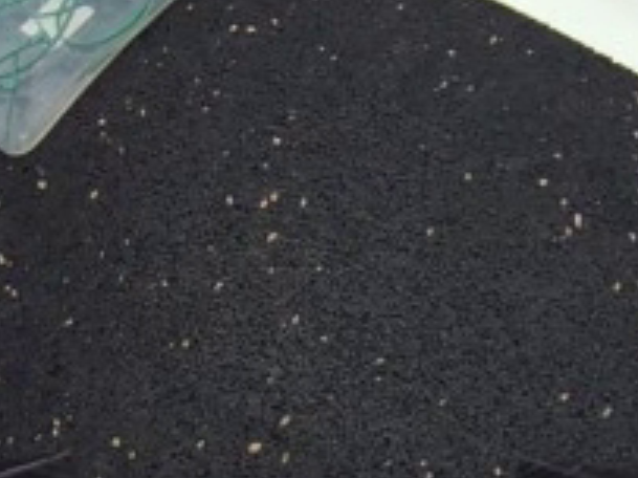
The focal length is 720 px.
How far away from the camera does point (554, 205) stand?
1.232 ft

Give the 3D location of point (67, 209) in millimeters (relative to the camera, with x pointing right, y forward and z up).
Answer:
(-145, 395, 19)

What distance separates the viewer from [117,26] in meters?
0.412

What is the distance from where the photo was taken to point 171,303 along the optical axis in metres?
0.370

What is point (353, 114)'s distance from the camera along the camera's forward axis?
404 mm

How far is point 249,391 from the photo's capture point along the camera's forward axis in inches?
13.79

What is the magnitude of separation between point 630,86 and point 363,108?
165mm

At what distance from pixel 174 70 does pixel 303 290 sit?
0.533ft

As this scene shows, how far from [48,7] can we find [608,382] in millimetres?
352

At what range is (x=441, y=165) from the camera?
388mm

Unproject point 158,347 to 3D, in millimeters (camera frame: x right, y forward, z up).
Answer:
(-83, 362, -56)

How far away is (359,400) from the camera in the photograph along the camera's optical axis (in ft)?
1.133

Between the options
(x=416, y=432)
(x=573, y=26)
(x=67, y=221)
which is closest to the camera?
(x=416, y=432)

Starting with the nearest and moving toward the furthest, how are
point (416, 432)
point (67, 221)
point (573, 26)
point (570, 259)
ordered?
point (416, 432) → point (570, 259) → point (67, 221) → point (573, 26)

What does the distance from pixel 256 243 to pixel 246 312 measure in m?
0.038

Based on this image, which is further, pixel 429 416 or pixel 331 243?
pixel 331 243

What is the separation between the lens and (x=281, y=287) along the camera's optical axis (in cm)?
36.9

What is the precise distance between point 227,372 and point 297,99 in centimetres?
16.2

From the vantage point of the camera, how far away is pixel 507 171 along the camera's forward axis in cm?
38.5

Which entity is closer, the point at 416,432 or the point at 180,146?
the point at 416,432

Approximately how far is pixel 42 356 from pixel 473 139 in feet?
0.873

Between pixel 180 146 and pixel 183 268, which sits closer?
pixel 183 268

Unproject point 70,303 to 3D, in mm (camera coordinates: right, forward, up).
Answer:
(-136, 373, -34)
